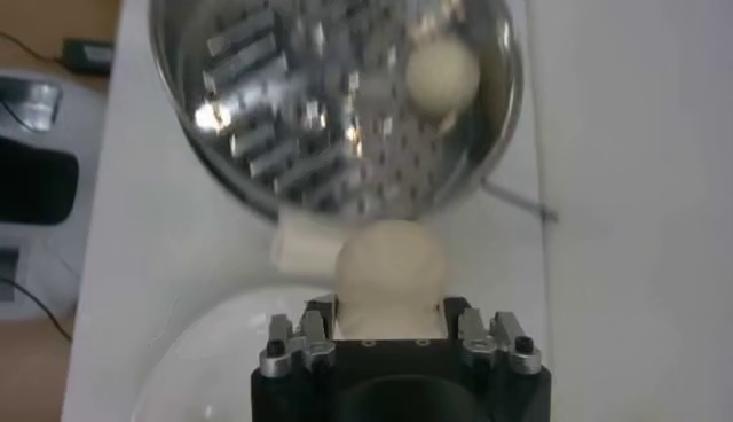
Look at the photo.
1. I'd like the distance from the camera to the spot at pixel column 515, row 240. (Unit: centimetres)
54.9cm.
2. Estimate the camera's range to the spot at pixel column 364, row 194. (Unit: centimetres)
35.3cm.
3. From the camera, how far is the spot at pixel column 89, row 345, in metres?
0.397m.
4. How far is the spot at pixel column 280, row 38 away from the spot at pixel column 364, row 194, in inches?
6.6in.
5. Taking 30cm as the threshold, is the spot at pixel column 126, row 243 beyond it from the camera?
Yes.
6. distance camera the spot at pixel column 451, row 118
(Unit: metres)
0.376m.
